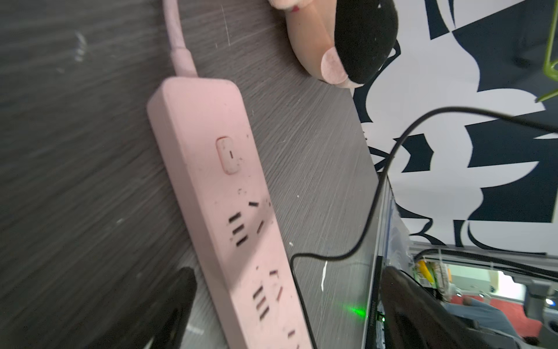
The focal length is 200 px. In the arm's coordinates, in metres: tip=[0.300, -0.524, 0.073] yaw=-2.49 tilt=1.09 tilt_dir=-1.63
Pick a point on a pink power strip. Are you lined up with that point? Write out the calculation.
Pink power strip: pixel (196, 112)
Where the gripper would land if it went straight down: (259, 273)
Offset right in the image ≈ -0.045 m
Offset up in the image ≈ 0.070 m
Image right, in the arm's axes = (cos(yaw), sin(yaw)) = (cos(-2.49), sin(-2.49)) = (-0.795, -0.606)
Image up, in the arm's axes = (-sin(yaw), cos(yaw)) = (0.606, -0.795)
Move = offset right × image right + offset up × image up = -0.045 × (-0.795, -0.606) + 0.070 × (0.606, -0.795) = (0.078, -0.028) m
Goal = tip + move = (0.300, -0.524) + (0.078, -0.028) = (0.378, -0.552) m
Distance to move = √(0.078² + (-0.028)²) = 0.083 m
Lined up (within 0.02 m)? 0.083 ≥ 0.02, so no
